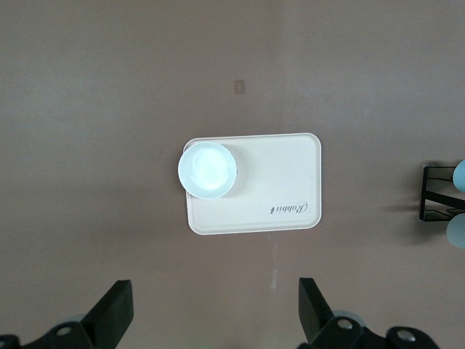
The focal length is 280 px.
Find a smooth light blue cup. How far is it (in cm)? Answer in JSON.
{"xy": [207, 170], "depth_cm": 61.2}
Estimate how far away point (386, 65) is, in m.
0.612
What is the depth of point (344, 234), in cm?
66.7
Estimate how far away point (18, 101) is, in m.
0.594
